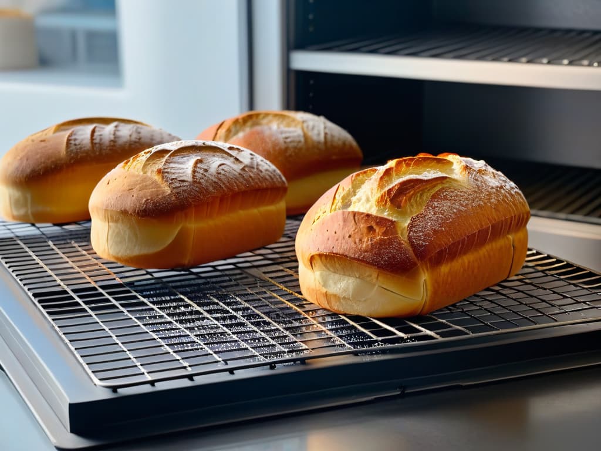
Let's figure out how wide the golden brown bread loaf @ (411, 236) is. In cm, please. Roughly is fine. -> 13 cm
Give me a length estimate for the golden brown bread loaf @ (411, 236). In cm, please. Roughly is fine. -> 20 cm
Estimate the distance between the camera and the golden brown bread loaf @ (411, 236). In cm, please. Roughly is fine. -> 105 cm
